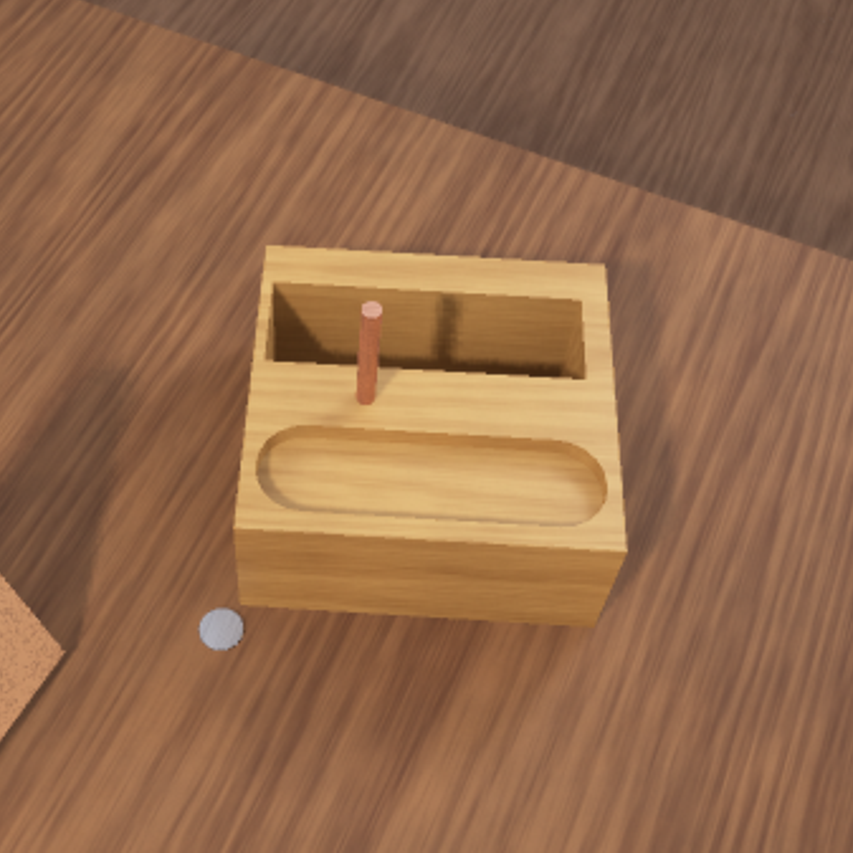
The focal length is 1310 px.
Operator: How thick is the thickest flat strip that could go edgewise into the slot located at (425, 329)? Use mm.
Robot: ~46 millimetres
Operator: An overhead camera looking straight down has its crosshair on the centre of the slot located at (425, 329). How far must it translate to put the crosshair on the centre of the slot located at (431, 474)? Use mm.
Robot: ~78 millimetres
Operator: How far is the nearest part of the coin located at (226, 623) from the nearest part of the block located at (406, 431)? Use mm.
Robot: ~5 millimetres
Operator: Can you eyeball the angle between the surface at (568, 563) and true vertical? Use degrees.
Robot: ~0 degrees
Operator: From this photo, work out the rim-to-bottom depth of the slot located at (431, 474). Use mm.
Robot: ~10 millimetres
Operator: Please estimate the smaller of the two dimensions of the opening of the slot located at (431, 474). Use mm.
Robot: ~43 millimetres
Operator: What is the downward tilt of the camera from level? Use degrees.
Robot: ~57 degrees
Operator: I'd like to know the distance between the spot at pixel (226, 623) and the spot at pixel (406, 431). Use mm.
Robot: ~123 millimetres
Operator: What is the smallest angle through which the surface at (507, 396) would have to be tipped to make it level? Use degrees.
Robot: ~0 degrees
